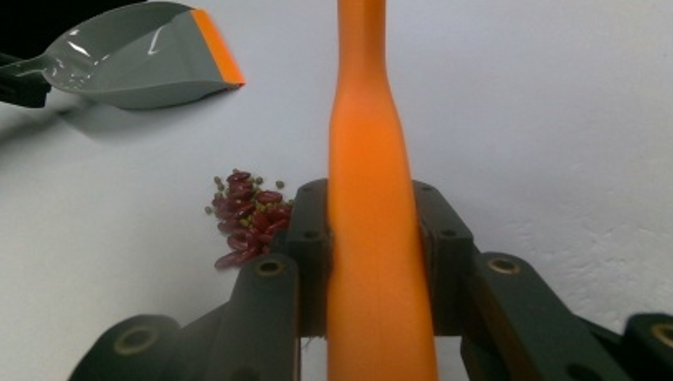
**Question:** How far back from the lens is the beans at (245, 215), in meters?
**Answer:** 0.207 m

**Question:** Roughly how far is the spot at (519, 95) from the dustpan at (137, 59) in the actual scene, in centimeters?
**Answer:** 36.4 cm

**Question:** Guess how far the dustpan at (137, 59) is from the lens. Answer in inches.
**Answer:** 14.7 in

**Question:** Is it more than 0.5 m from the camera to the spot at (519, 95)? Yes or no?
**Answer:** no

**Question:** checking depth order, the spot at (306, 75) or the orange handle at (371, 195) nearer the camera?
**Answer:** the orange handle at (371, 195)

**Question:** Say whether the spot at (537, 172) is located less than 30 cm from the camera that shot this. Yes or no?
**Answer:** yes

